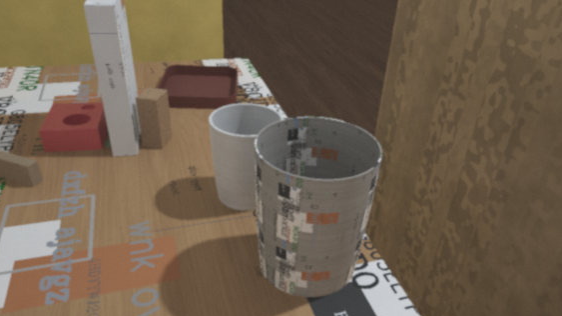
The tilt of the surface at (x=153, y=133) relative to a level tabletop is 90 deg.
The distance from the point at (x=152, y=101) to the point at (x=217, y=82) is 20.1 cm.
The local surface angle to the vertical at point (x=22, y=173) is 0 deg.
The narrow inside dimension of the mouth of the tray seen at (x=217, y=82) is 9.6 cm.
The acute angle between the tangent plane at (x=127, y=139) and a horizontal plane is 90 deg.
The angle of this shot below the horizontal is 31 deg.
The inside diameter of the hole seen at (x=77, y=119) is 2.7 cm.
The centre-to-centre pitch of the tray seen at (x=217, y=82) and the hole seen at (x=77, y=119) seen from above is 18.0 cm.
